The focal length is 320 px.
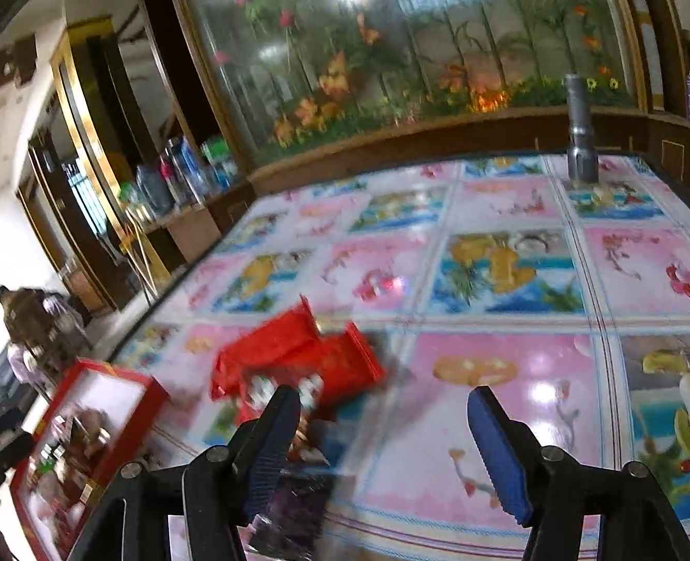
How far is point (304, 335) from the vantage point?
24.3cm

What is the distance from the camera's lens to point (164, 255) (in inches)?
78.12

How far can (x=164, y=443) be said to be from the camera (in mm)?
220

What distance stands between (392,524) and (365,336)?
0.142 metres

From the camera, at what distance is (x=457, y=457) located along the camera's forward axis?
14.0cm

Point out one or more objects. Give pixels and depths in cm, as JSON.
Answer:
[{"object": "red packets", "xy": [295, 360], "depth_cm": 22.7}, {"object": "metal cylinder", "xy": [580, 132], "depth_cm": 29.7}, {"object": "purple packet", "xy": [295, 516], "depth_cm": 13.8}]

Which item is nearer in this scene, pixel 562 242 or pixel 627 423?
pixel 627 423

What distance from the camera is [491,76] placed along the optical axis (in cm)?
94.8

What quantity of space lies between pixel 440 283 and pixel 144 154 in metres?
2.358

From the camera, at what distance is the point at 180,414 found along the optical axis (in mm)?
244

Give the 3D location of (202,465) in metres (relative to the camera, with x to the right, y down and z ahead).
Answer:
(-0.038, 0.045, 0.065)

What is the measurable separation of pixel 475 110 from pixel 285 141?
83.4 centimetres

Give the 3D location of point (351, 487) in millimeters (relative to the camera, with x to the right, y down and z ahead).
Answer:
(1, 111, 147)

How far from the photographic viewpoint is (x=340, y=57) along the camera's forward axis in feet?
3.499

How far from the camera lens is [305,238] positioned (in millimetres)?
453

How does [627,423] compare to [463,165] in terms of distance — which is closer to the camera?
[627,423]

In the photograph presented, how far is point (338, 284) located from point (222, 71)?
1500 mm
